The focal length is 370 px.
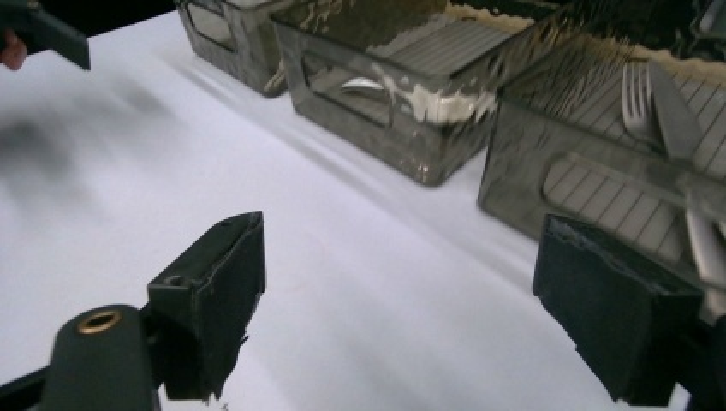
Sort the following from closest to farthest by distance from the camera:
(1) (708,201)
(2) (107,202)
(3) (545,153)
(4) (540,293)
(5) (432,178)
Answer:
(4) (540,293) < (1) (708,201) < (3) (545,153) < (5) (432,178) < (2) (107,202)

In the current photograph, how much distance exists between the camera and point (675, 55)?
312 mm

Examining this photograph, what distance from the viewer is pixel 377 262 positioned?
0.666ft

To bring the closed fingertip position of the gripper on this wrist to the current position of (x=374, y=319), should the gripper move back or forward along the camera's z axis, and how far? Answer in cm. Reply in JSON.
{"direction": "forward", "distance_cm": 6.8}

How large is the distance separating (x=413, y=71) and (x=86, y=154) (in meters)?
0.266

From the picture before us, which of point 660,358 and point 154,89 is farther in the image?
point 154,89

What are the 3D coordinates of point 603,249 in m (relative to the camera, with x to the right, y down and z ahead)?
(0.050, 0.009, 0.076)

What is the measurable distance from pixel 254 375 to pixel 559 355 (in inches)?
5.35

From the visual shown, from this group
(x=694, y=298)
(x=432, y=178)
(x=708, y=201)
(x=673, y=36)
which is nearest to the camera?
(x=694, y=298)

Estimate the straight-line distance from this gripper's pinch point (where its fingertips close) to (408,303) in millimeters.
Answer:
84

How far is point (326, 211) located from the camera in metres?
0.232

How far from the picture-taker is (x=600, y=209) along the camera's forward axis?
0.706 ft

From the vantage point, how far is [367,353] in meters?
0.170

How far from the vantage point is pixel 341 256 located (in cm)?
20.8

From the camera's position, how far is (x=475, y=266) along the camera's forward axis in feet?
0.644

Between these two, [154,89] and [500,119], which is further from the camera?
[154,89]

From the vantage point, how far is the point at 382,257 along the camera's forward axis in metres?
0.205

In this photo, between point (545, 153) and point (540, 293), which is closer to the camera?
point (540, 293)

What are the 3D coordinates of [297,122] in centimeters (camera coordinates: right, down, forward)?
(-5.2, -6.8, 30.0)

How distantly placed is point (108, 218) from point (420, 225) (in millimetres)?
202

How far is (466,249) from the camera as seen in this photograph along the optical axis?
20.4 centimetres

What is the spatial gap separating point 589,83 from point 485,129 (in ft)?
0.353

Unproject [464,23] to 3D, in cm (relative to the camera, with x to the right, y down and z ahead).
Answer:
(11.5, -20.4, 41.1)

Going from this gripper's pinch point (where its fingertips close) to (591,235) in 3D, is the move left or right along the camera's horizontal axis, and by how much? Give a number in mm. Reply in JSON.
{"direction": "right", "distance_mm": 42}

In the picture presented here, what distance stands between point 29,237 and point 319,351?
0.209m

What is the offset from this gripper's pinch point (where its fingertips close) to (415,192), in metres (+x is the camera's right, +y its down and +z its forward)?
(0.025, -0.017, 0.123)
